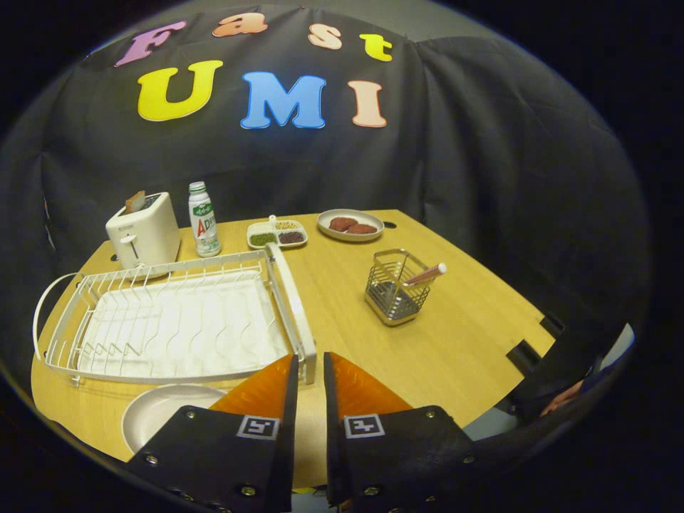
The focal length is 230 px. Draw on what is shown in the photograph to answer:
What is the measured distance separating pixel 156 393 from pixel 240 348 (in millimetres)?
143

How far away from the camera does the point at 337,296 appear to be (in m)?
0.41

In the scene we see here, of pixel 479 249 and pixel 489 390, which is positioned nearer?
pixel 489 390

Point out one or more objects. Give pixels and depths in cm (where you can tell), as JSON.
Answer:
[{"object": "white toaster", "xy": [144, 235], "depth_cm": 32.7}, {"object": "round white plate", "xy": [162, 414], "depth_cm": 14.1}, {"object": "green-capped bottle", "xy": [203, 219], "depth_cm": 43.2}, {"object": "small square silver wire basket", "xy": [397, 288]}, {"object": "light wooden counter", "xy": [457, 342], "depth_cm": 31.6}, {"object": "white wire dish rack", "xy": [172, 324]}]

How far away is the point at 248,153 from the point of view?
2.363 ft

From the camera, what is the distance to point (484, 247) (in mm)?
940

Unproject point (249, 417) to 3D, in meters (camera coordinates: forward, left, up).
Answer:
(0.059, 0.030, -0.065)

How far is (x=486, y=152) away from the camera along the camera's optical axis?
0.79 m

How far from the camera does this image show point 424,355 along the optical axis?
11.67 inches

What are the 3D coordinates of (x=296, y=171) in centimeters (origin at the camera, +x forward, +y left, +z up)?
(83.8, 16.6, 38.1)

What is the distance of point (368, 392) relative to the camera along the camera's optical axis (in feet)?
0.29

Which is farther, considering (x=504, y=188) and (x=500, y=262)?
(x=500, y=262)

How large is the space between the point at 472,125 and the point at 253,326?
119.6 centimetres

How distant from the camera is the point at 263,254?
1.263 feet

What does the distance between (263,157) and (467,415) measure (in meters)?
0.97

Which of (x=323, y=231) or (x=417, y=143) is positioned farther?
(x=417, y=143)

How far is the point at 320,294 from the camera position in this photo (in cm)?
41.4

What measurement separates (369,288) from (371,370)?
0.17 metres
